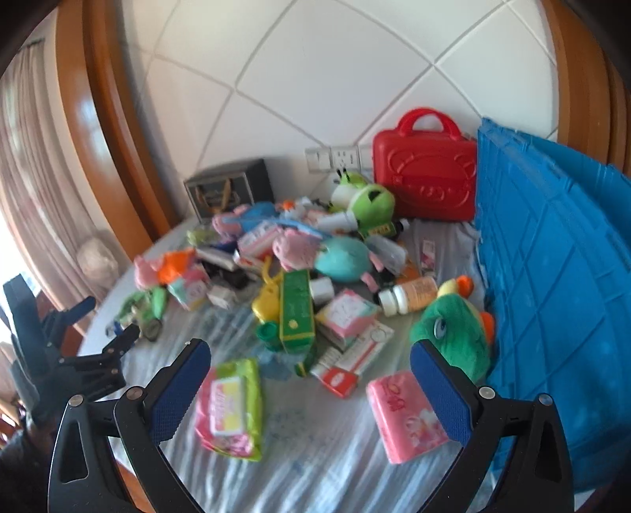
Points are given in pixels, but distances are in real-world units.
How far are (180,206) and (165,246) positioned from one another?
11.93 inches

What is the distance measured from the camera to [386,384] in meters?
0.269

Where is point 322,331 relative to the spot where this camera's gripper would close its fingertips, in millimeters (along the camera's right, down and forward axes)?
(18, 67, 272)

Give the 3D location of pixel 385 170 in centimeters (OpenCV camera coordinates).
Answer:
(18.4, -24.5, 55.0)

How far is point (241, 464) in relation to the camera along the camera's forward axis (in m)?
0.264

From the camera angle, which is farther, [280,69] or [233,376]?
[280,69]

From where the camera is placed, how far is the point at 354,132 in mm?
644

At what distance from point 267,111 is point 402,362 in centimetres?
80.5

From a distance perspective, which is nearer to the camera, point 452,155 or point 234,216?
point 452,155

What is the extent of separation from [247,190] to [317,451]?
0.687 metres

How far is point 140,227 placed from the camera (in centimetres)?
91.6

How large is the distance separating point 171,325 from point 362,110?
768mm

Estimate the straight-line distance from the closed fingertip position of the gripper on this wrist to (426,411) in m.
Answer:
0.218

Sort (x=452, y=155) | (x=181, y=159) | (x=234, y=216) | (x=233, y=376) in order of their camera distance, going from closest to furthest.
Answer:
(x=233, y=376) → (x=452, y=155) → (x=234, y=216) → (x=181, y=159)

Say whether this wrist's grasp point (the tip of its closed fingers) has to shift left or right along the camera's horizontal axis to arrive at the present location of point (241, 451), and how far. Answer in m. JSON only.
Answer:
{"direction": "left", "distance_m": 0.095}

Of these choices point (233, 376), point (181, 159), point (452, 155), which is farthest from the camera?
point (181, 159)

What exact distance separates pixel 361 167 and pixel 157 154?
879mm

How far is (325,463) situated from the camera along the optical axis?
25.7 centimetres

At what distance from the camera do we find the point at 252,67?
58.1 centimetres

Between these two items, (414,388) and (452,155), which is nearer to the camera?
(414,388)

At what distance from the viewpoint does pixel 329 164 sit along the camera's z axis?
0.745 m

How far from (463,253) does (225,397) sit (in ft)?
1.851

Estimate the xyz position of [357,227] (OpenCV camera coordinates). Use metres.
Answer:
(0.097, -0.088, 0.503)

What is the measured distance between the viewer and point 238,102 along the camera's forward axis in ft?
2.245

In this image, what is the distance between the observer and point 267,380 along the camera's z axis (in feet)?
1.199

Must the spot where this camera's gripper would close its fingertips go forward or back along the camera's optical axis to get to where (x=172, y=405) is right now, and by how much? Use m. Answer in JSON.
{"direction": "back", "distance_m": 0.059}

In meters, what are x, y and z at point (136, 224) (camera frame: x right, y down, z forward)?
(-0.809, -0.208, 0.909)
